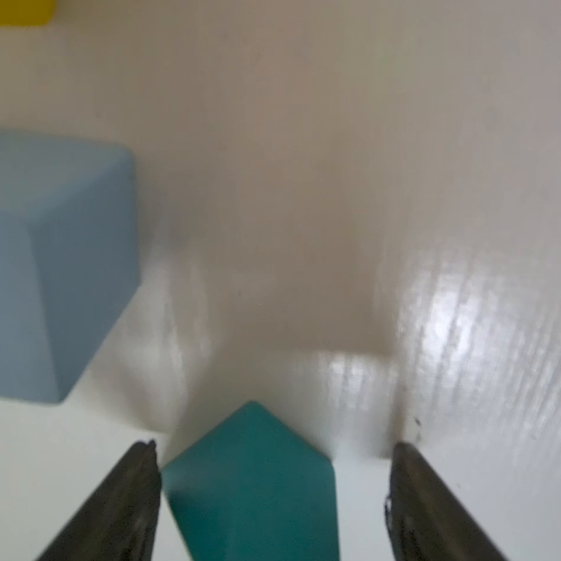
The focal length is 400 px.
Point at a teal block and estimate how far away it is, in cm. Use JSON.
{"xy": [229, 493], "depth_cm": 7.7}
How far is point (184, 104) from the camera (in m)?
0.068
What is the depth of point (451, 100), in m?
0.064
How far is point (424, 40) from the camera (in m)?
0.061
